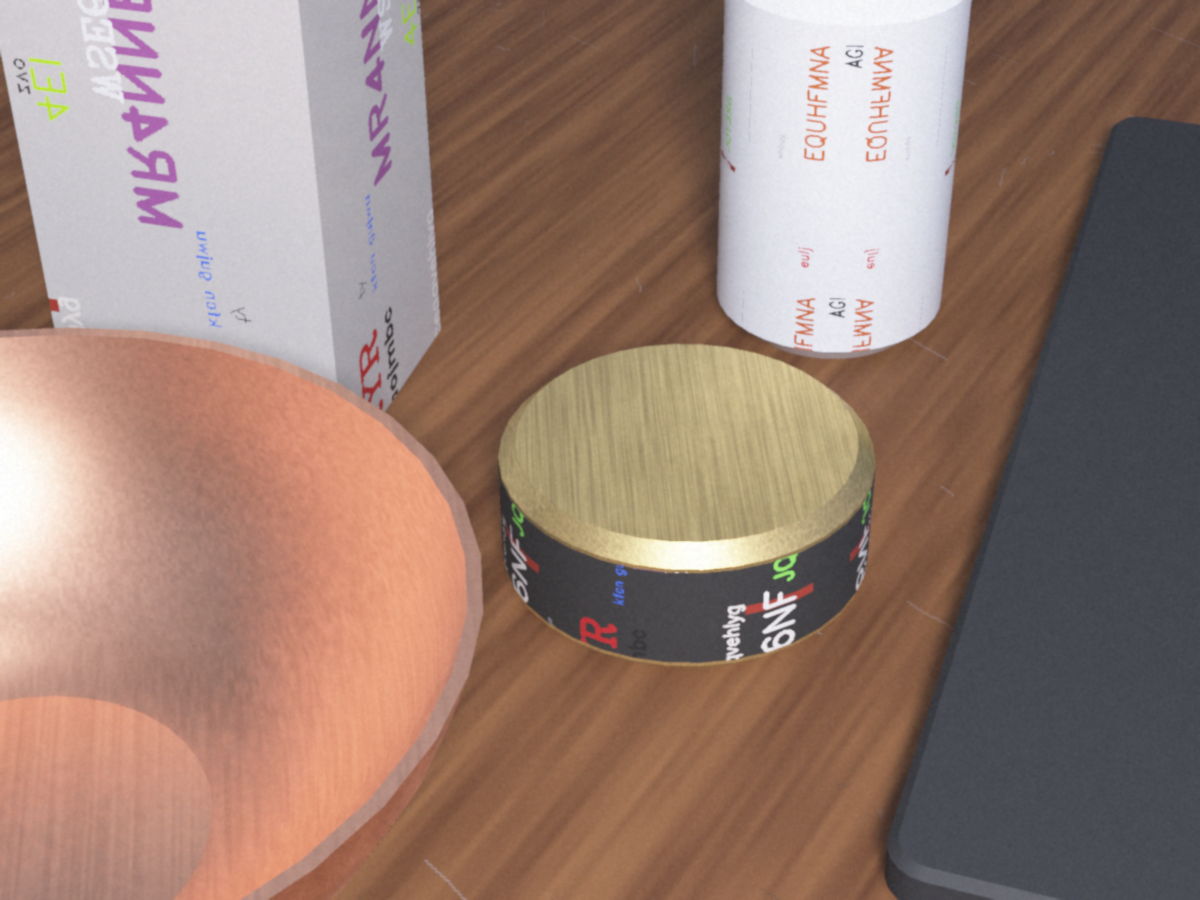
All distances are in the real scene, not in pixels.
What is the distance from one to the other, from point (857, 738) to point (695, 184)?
0.25 metres

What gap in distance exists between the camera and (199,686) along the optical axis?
439mm

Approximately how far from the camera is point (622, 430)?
1.524 feet

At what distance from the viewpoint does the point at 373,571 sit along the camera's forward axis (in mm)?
423

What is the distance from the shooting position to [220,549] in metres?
0.45

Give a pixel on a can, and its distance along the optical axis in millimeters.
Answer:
(686, 504), 442 millimeters

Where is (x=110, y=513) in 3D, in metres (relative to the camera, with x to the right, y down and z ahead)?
(-0.109, 0.014, 0.455)

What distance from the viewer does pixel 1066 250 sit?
597mm

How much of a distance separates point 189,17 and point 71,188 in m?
0.06

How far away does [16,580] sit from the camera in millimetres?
453

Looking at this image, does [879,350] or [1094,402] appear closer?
[1094,402]

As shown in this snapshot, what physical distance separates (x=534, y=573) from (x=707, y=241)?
18.0cm

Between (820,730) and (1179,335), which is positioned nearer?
(820,730)

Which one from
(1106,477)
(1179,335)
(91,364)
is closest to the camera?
(91,364)

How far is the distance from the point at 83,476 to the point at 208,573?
0.121ft

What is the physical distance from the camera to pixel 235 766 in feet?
1.38

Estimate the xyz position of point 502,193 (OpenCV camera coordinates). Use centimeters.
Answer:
(-3.0, -7.8, 62.8)

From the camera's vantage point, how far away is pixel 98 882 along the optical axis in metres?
0.40
